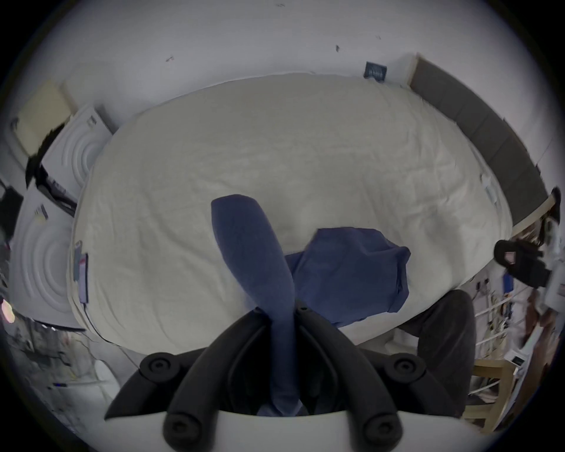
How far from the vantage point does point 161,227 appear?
0.294m

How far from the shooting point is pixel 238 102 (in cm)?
46.0

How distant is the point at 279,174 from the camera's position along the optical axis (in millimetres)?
314

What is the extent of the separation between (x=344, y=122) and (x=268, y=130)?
203 millimetres

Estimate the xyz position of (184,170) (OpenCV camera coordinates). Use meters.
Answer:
(-0.235, -0.135, 0.345)

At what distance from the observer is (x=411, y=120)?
379mm

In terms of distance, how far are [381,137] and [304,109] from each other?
230mm

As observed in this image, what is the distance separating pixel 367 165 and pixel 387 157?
0.232 ft

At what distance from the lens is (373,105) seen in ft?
1.349

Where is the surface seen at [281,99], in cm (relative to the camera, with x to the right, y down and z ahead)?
(-0.4, -41.4, 44.2)

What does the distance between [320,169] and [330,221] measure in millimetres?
112

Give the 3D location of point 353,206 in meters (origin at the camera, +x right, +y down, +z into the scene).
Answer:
(0.125, -0.037, 0.278)

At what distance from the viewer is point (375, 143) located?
335mm

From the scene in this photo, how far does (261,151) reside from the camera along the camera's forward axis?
0.342 meters

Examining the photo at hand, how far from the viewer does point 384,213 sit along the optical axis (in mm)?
269

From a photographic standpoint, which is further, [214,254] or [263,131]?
[263,131]

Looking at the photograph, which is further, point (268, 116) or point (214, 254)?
point (268, 116)

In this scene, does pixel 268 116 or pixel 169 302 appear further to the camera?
pixel 268 116

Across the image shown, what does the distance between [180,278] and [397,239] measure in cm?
39.7

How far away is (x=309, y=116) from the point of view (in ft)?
1.266

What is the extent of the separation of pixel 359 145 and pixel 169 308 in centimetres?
52.1
